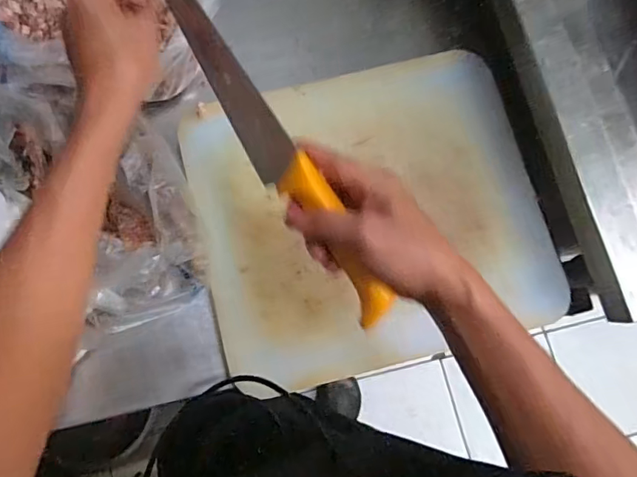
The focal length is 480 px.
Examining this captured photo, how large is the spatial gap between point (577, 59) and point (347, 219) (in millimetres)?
396

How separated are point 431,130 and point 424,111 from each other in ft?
0.081

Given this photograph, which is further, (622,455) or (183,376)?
(183,376)

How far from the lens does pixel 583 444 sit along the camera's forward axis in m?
0.326

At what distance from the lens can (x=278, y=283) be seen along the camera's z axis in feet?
1.792

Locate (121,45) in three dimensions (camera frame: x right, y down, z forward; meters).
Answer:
(-0.143, -0.140, 0.321)

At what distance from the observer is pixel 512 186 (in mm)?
578

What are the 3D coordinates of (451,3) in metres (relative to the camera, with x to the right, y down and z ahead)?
(0.164, -0.300, 0.619)

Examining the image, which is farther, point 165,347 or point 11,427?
point 165,347

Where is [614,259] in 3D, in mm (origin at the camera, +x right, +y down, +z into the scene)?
(294, 18, 537)

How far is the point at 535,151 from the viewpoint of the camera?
59.1cm

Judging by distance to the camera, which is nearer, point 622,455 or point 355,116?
point 622,455

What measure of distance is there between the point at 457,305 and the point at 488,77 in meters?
0.367

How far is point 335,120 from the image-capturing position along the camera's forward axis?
574 mm

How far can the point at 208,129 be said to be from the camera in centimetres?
53.9

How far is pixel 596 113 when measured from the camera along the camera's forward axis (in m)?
0.556

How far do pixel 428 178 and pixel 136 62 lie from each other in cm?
35.8

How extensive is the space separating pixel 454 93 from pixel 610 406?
1.259 meters

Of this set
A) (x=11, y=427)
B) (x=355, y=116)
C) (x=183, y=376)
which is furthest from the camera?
(x=355, y=116)

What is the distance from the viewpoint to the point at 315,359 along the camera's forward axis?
0.540m

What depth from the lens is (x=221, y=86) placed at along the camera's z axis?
0.389m

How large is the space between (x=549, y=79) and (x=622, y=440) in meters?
0.370

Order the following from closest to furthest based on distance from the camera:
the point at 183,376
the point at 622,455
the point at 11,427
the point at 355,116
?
the point at 11,427 → the point at 622,455 → the point at 183,376 → the point at 355,116
